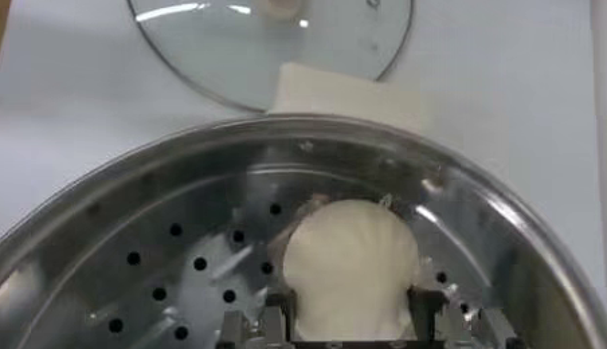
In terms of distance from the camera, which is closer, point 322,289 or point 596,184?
point 322,289

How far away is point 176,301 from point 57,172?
0.702 feet

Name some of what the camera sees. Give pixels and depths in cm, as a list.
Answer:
- steamed baozi [349,265]: 22.7 cm

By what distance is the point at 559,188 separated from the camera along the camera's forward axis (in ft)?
1.465

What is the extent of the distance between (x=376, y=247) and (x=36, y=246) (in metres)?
0.151

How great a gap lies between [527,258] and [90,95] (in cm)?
36.9

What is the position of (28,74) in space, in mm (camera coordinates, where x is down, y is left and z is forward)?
(-85, 234, 399)

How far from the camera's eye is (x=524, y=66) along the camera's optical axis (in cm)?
47.4

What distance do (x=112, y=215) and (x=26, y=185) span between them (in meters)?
0.205

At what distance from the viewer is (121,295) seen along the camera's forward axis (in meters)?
0.229

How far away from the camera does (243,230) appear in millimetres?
247

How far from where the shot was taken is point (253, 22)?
43.7 cm

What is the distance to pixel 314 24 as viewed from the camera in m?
0.446

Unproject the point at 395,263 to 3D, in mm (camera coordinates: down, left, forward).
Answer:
(47, -49, 229)

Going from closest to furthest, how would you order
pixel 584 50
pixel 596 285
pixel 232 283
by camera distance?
pixel 232 283 < pixel 596 285 < pixel 584 50

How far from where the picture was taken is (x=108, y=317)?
0.740 feet

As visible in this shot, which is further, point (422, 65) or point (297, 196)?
point (422, 65)

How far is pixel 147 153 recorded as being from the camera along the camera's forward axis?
208 millimetres
